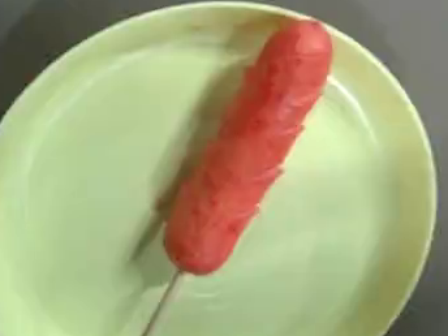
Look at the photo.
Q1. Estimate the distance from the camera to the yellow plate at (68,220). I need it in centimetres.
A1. 19.1 cm

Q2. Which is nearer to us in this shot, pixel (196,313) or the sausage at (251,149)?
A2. the sausage at (251,149)

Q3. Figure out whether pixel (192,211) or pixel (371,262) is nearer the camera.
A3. pixel (192,211)

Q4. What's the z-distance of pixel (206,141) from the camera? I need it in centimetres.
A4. 19.2 cm

